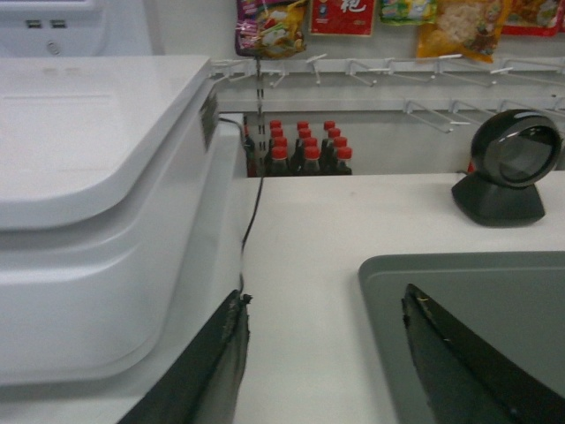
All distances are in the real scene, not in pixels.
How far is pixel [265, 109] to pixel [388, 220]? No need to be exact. ~0.65 m
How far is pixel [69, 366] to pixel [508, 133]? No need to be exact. ~0.46 m
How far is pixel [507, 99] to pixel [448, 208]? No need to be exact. ~0.71 m
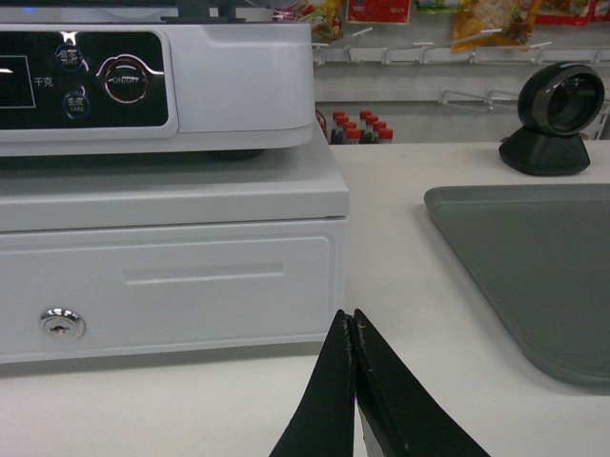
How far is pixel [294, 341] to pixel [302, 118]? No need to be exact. ~0.13 m
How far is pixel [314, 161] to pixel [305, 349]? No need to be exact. ~0.12 m
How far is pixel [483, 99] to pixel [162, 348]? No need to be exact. ~1.16 m
